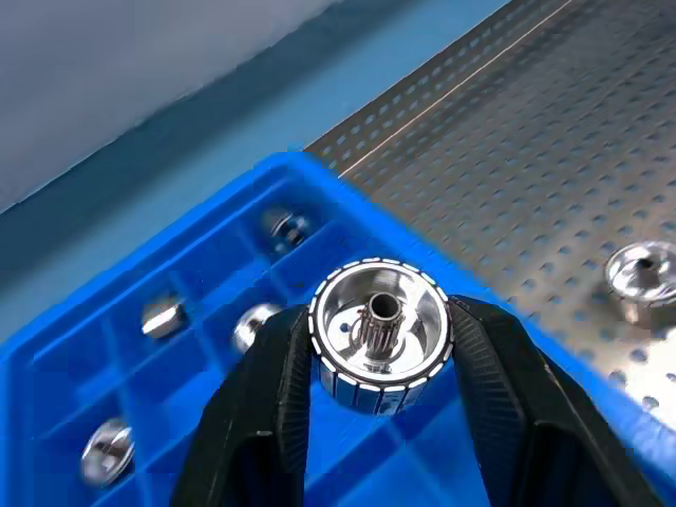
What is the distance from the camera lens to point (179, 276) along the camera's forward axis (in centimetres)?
26.4

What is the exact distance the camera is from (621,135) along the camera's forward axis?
0.288m

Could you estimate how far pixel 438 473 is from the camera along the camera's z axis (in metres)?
0.189

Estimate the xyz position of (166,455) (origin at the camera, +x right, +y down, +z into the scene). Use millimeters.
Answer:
(-78, 91, 187)

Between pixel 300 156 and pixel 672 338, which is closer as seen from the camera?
pixel 672 338

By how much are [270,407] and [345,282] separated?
0.044 metres

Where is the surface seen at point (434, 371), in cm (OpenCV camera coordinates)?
(2.1, 2.6, 9.2)

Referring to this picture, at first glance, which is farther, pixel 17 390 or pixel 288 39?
pixel 288 39

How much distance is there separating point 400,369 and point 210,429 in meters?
0.049

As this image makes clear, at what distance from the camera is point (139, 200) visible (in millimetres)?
430

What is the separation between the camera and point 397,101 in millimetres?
386

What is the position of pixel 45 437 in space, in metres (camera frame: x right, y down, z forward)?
(-0.157, 0.098, 0.220)

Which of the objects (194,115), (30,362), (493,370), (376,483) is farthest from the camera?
(194,115)

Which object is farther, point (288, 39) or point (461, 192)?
point (288, 39)

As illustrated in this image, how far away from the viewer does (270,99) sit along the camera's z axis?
47.1cm

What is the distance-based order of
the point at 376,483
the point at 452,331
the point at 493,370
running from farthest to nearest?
the point at 376,483
the point at 452,331
the point at 493,370

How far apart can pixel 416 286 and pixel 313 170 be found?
17.0 cm

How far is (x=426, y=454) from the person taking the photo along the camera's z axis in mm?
196

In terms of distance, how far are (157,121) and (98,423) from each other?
0.379 metres

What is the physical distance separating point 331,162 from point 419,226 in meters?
0.102

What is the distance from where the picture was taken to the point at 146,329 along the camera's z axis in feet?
0.845

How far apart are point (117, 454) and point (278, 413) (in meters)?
0.203

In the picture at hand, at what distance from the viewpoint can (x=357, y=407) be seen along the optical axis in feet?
0.339
